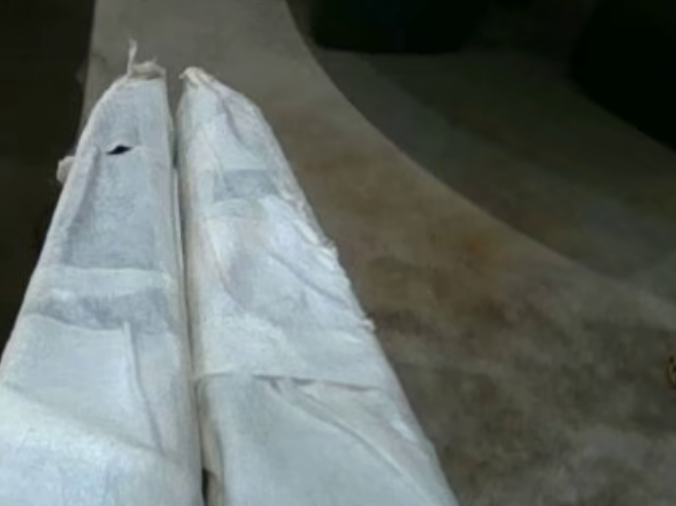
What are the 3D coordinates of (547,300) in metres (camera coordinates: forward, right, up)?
(1.208, 0.213, -0.049)

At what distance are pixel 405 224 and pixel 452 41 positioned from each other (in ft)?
1.27

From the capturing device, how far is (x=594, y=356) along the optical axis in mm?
1164

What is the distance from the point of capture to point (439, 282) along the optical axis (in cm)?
117.0

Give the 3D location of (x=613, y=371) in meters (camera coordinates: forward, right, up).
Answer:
(1.157, 0.264, -0.116)

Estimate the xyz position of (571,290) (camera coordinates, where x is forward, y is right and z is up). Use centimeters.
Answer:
(122.9, 24.1, -3.9)

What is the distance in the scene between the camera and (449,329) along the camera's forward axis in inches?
44.30

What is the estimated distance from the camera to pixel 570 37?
5.387 feet

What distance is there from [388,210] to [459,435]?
302 mm

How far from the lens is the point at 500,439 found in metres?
1.04

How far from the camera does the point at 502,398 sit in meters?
1.08

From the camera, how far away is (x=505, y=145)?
1.40m

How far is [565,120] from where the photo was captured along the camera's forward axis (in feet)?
4.87

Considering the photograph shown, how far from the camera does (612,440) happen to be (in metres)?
1.09
